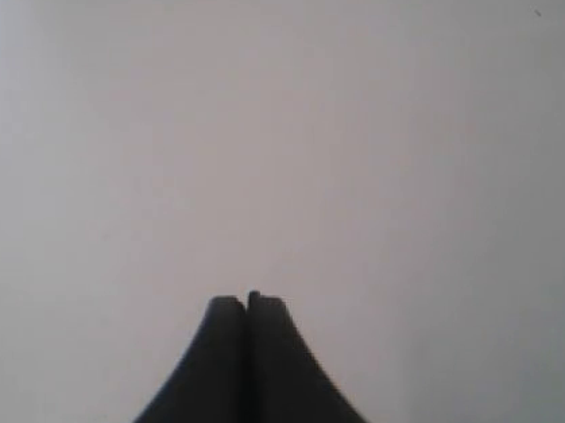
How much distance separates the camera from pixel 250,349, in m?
Around 0.097 m.

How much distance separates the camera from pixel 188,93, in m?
Around 0.364 m.

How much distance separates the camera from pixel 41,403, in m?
Around 0.252 m.

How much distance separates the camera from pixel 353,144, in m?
Around 0.334 m.

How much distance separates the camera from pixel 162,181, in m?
Around 0.322 m.

